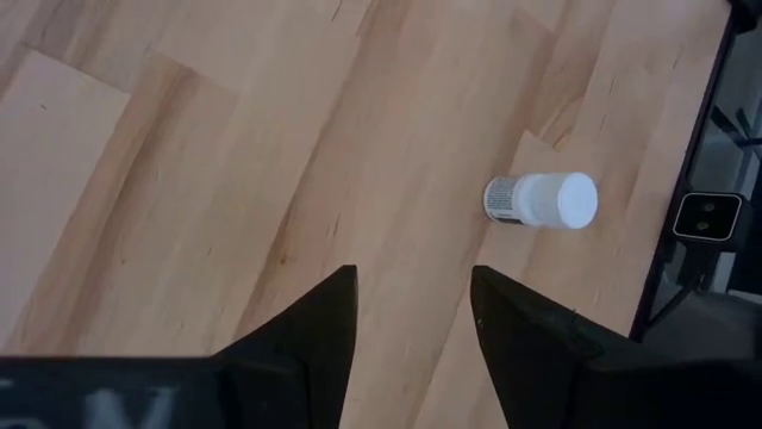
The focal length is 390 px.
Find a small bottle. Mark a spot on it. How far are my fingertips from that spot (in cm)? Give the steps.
Where the fingertips would meet: at (419, 285), depth ~ 11.0 cm
Small bottle: at (536, 200), depth ~ 23.7 cm
Ahead = object depth - fingertip depth = 23.7 - 11.0 = 12.7 cm
Right of the fingertips ~ 8.4 cm
Down from the fingertips ~ -3.0 cm
Total distance = sqrt(ahead**2 + right**2 + down**2) = sqrt(12.7**2 + 8.4**2 + (-3.0)**2) = 15.5 cm
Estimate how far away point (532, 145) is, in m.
0.297
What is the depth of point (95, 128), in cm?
18.4
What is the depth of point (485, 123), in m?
0.277
